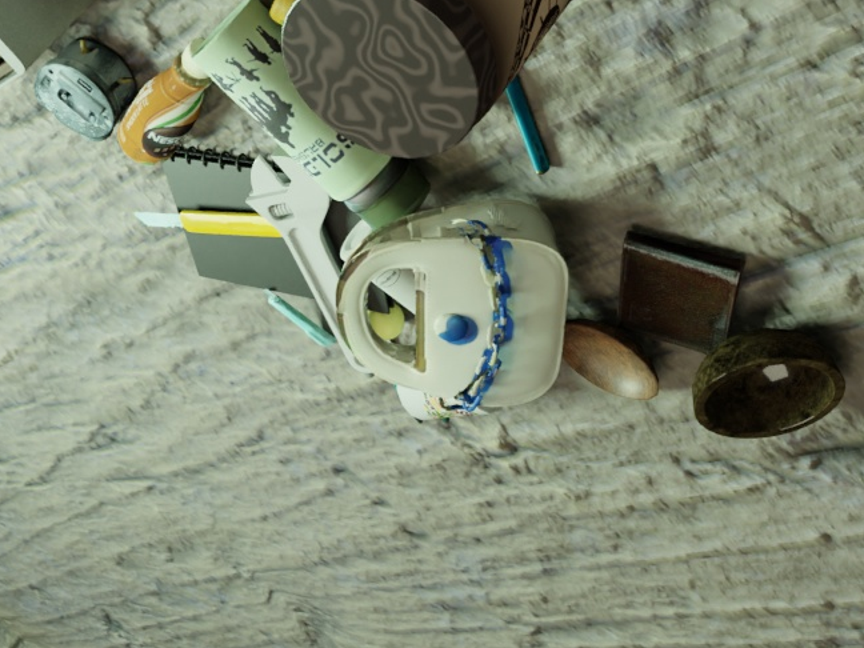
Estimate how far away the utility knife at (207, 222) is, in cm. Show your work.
Opposite edges: (136, 217), (272, 226)
True size across the line of sight ≈ 13.7 cm
Apparent size = √((272 - 136)² + (226 - 217)²) = 136 px
Focal length ≈ 1220 px
Distance = focal length · true size / apparent size = 1220 · 13.7 / 136 = 122.9 cm
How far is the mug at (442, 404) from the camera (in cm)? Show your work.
Opposite edges: (397, 398), (481, 368)
True size across the line of sight ≈ 8.9 cm
Apparent size = √((481 - 397)² + (398 - 368)²) = 89 px
Distance = focal length · true size / apparent size = 1220 · 8.9 / 89 = 122.0 cm
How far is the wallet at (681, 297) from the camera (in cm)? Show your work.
Opposite edges: (620, 273), (736, 302)
True size across the line of sight ≈ 10.2 cm
Apparent size = √((736 - 620)² + (302 - 273)²) = 120 px
Distance = focal length · true size / apparent size = 1220 · 10.2 / 120 = 103.7 cm
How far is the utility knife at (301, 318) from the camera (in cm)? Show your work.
Opposite edges: (266, 293), (335, 345)
True size across the line of sight ≈ 9.3 cm
Apparent size = √((335 - 266)² + (345 - 293)²) = 86 px
Distance = focal length · true size / apparent size = 1220 · 9.3 / 86 = 131.9 cm
